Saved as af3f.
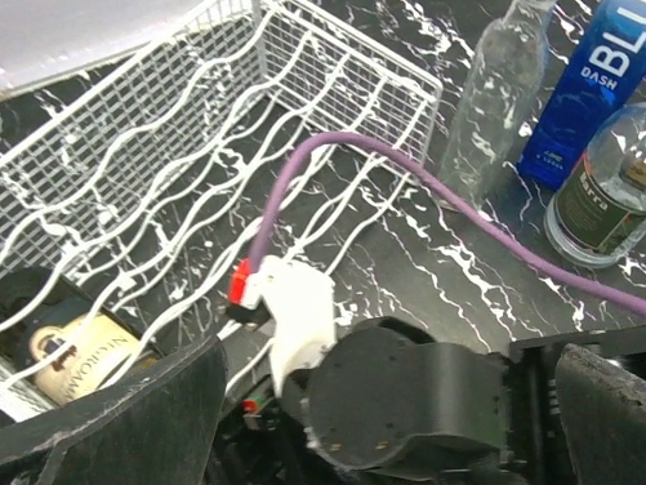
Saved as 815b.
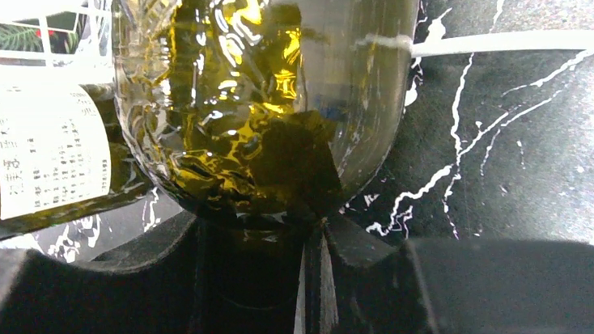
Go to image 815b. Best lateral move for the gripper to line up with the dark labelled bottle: left.
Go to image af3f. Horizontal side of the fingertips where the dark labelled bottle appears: left
